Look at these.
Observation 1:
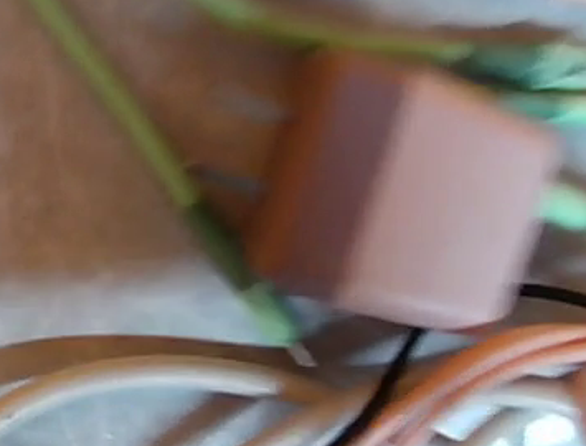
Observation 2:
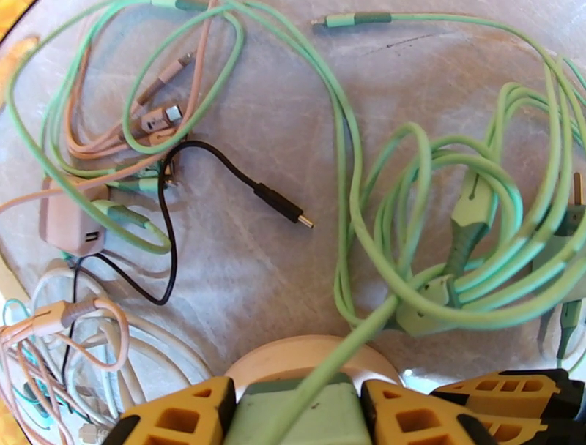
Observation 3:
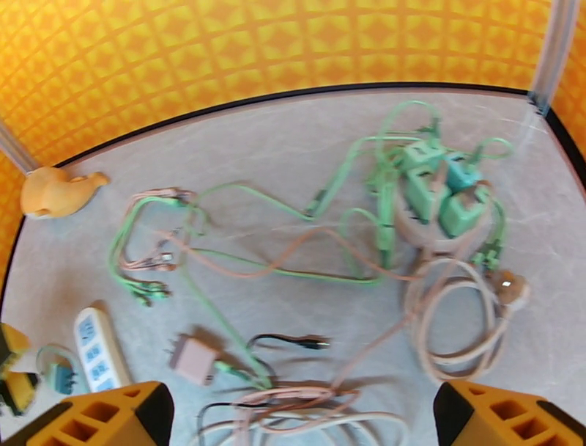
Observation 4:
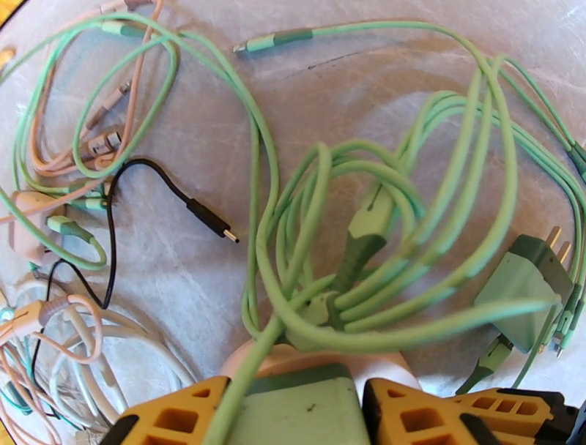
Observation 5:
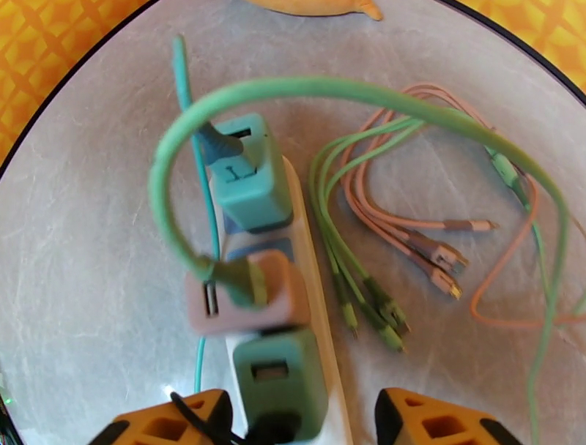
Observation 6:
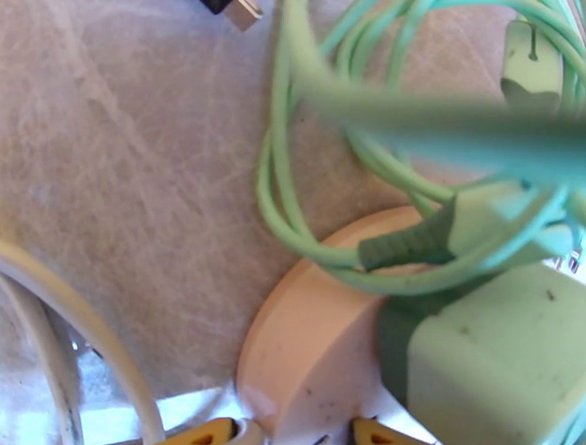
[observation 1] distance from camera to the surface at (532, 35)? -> From the look of it, the surface at (532, 35) is 13.9 centimetres from the camera.
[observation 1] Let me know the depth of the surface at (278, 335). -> The depth of the surface at (278, 335) is 14.1 centimetres.
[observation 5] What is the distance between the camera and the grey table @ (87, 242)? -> The camera's distance to the grey table @ (87, 242) comes out to 20.4 centimetres.
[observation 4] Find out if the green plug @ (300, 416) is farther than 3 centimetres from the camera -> Yes
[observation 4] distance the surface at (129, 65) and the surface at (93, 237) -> The Euclidean distance from the surface at (129, 65) to the surface at (93, 237) measures 10.1 centimetres.
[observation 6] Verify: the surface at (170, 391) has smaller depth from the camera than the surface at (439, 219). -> No
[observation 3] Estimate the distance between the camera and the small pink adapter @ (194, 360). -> The range from the camera to the small pink adapter @ (194, 360) is 27.0 centimetres.
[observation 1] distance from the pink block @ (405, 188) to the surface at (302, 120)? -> distance from the pink block @ (405, 188) to the surface at (302, 120) is roughly 2.3 centimetres
